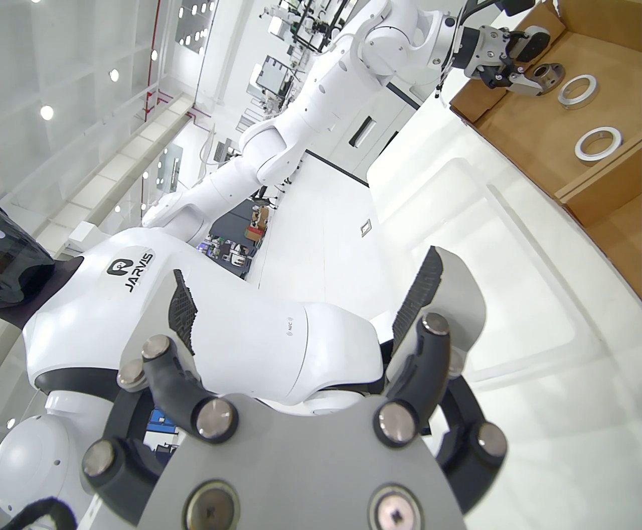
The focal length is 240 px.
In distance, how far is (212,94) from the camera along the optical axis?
5430mm

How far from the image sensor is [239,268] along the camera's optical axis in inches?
190.32

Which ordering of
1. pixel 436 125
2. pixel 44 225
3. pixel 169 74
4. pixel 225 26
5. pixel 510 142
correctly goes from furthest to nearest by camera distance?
pixel 169 74 > pixel 225 26 > pixel 44 225 > pixel 436 125 > pixel 510 142

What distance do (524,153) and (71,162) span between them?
232.72 inches

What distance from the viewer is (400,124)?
2.944 ft

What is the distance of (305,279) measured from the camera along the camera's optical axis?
294.1 centimetres

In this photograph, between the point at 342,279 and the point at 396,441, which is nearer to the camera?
the point at 396,441

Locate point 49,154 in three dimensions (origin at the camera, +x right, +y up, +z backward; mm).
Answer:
(-4128, 1609, -3574)

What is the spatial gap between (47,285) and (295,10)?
3.408m

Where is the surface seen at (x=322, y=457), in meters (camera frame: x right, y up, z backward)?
(0.003, -0.045, -0.052)

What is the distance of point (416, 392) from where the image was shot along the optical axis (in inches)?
2.43

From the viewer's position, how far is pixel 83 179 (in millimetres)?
4355

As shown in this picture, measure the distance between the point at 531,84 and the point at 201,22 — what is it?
6445 millimetres

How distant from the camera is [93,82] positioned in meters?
3.769

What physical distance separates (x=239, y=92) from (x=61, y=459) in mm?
6278

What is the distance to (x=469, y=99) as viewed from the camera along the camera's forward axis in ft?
1.411

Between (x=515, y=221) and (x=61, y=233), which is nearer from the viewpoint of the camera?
(x=515, y=221)

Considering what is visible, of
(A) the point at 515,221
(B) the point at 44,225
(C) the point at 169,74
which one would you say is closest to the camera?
(A) the point at 515,221

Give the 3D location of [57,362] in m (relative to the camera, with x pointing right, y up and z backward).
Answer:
(-0.324, -0.138, -0.292)

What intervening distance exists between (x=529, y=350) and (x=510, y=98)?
433 mm

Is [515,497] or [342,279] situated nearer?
[515,497]

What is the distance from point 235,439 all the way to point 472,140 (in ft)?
1.964

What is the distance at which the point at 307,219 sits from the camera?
3.665 m
